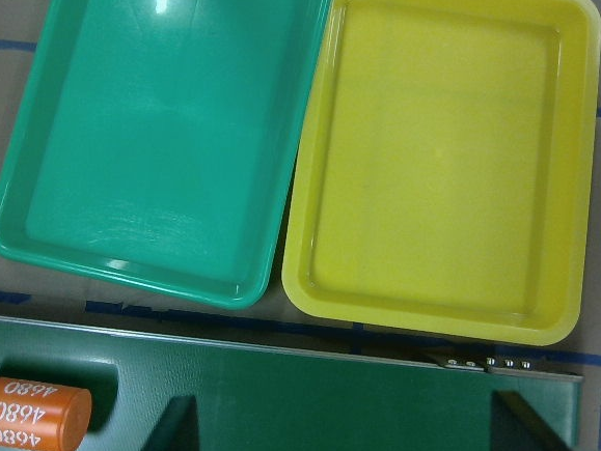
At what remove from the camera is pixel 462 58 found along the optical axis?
0.46 meters

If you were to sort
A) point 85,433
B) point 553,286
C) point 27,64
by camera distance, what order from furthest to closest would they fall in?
point 27,64, point 553,286, point 85,433

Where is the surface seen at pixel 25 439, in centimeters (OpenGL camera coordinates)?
(-19.4, -15.1, -33.8)

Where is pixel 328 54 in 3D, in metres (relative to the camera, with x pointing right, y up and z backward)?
(0.026, 0.159, -0.450)

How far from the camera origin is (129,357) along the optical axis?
36.9 cm

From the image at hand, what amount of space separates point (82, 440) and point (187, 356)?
0.10m

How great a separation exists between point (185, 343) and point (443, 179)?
27.2 centimetres

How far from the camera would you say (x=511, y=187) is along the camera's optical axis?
1.480 ft

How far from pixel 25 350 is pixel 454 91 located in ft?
1.41

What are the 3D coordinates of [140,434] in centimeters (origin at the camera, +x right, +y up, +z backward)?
(-12.1, -15.9, -36.4)

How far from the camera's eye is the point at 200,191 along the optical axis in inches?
17.54

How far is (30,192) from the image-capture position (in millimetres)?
442

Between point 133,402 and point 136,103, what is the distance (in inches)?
10.44

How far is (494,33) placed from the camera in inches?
18.31

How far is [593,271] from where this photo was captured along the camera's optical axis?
17.56 inches

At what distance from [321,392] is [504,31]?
1.236ft

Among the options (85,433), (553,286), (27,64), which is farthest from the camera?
(27,64)

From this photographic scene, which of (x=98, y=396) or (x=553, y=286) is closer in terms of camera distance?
(x=98, y=396)

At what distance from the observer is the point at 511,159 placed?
0.45m

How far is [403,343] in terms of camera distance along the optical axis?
43.8 centimetres

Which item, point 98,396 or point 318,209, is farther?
point 318,209

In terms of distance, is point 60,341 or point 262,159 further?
point 262,159

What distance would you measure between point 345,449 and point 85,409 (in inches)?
7.69
